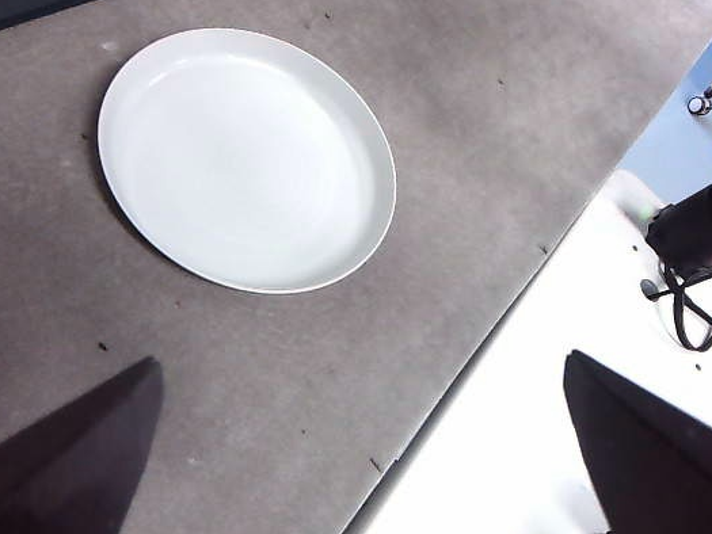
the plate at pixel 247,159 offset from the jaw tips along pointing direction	11.0 in
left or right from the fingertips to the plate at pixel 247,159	left
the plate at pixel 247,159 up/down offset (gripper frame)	1.1 in down
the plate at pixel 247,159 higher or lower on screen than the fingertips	higher
